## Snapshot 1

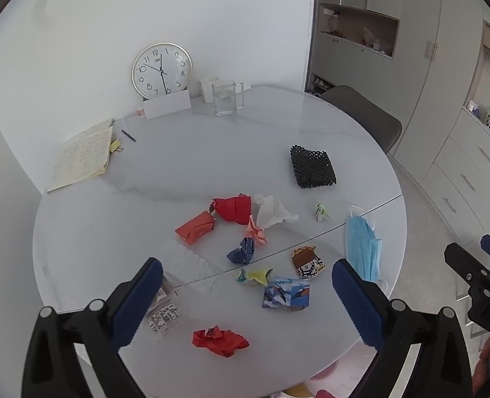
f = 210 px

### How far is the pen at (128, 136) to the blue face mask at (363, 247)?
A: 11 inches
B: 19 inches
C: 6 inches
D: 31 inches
D: 31 inches

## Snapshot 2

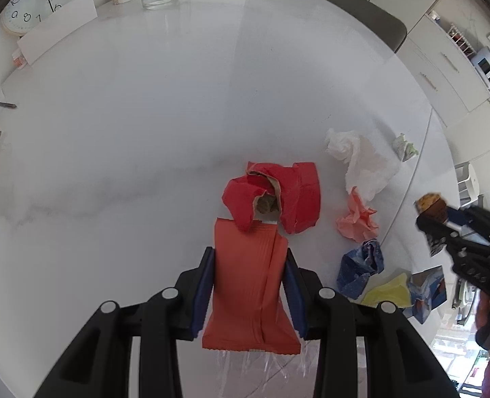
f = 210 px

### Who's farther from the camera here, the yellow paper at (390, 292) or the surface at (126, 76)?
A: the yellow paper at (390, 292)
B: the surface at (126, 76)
B: the surface at (126, 76)

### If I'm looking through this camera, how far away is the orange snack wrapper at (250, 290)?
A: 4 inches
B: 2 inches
A: 4 inches

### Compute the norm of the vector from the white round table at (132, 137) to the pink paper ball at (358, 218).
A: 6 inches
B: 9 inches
B: 9 inches

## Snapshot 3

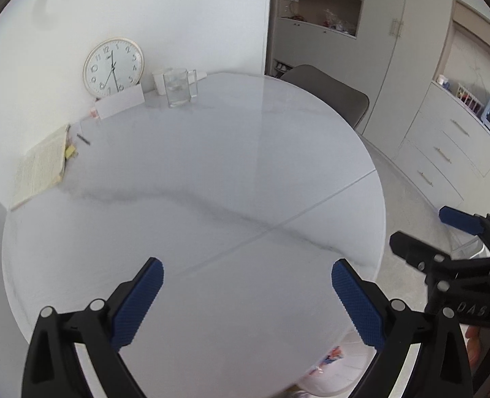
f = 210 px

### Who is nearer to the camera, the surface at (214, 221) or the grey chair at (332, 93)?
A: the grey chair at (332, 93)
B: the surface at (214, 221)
B: the surface at (214, 221)

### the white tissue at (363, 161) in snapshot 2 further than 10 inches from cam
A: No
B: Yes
A: No

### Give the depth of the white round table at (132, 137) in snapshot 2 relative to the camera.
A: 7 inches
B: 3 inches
A: 7 inches

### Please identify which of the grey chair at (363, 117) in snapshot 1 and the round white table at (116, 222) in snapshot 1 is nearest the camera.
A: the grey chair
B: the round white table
B: the round white table

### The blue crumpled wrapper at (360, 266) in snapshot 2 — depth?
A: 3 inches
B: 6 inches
B: 6 inches

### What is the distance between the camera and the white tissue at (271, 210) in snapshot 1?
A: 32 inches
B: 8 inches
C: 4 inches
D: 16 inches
D: 16 inches

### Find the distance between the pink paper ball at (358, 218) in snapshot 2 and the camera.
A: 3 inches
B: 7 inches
B: 7 inches

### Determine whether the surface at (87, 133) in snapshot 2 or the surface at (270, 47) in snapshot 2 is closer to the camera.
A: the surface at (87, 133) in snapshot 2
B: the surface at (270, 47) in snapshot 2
A: the surface at (87, 133) in snapshot 2

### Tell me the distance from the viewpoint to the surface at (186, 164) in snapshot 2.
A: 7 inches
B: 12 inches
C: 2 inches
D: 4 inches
A: 7 inches

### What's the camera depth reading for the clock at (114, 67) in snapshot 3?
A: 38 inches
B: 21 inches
B: 21 inches

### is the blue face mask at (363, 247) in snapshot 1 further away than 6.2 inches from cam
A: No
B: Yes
B: Yes

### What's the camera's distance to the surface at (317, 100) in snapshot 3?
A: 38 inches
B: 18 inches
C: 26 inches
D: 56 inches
C: 26 inches

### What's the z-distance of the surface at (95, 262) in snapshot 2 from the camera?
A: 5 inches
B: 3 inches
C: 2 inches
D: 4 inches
A: 5 inches

